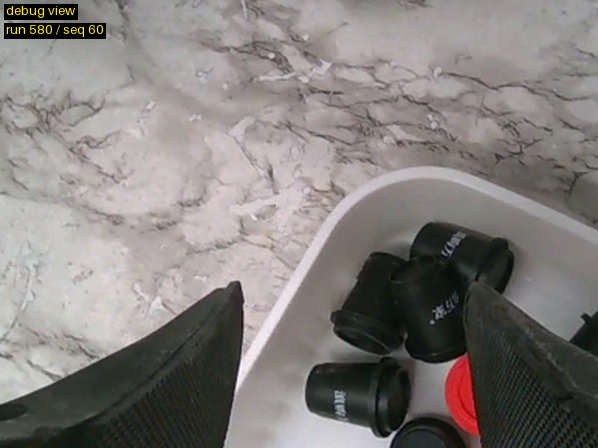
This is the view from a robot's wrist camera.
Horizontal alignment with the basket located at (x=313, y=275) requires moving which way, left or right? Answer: left
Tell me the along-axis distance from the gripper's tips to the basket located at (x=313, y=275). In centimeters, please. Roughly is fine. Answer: 7 centimetres
